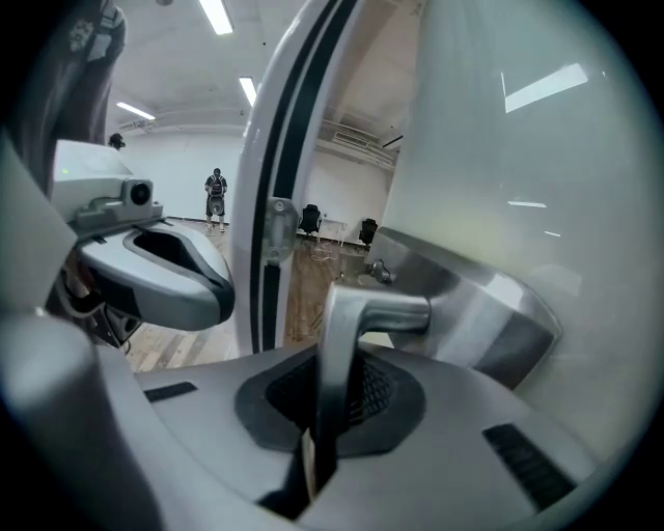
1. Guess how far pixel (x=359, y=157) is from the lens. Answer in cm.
407.9
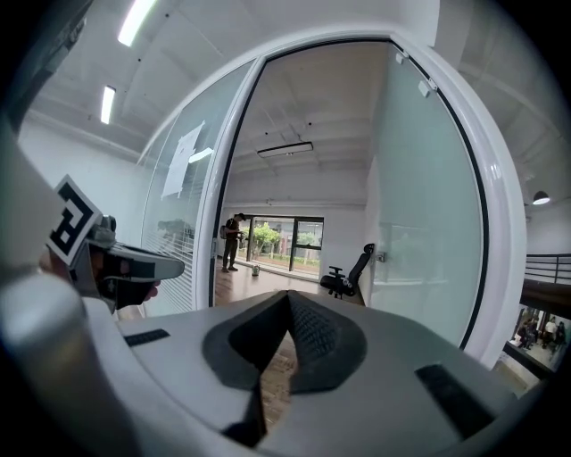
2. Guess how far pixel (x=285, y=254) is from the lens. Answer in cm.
421.9
